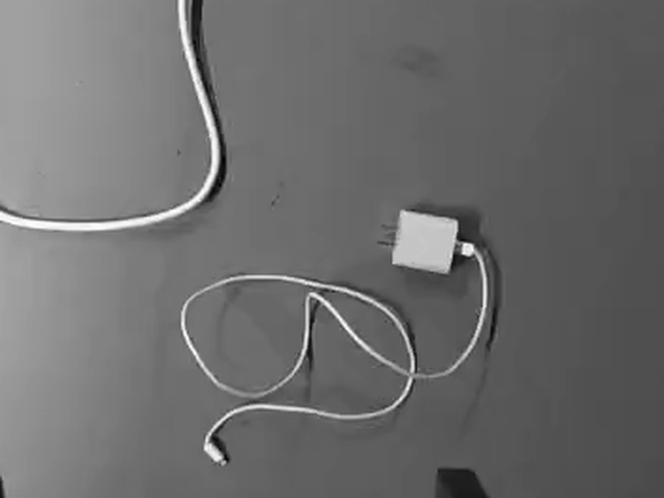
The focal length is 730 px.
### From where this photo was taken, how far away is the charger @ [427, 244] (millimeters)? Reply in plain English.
The charger @ [427, 244] lies at roughly 564 mm from the camera.

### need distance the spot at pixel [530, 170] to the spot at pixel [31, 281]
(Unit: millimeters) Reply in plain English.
Measured point to point, the spot at pixel [530, 170] and the spot at pixel [31, 281] are 412 mm apart.

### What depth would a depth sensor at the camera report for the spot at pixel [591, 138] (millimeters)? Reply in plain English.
The camera's distance to the spot at pixel [591, 138] comes out to 579 mm.

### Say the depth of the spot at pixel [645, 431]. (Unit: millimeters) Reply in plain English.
Seen from the camera, the spot at pixel [645, 431] lies at a depth of 617 mm.

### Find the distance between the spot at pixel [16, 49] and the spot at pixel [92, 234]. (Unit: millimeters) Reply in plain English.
Measured in 3D, the distance from the spot at pixel [16, 49] to the spot at pixel [92, 234] is 160 mm.

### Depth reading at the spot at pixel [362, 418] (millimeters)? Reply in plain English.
The spot at pixel [362, 418] appears at a camera distance of 609 mm.

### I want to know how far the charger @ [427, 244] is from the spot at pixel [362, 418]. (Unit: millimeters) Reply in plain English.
The Euclidean distance from the charger @ [427, 244] to the spot at pixel [362, 418] measures 156 mm.

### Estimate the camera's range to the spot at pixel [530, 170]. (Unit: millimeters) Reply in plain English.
The spot at pixel [530, 170] lies at roughly 582 mm from the camera.

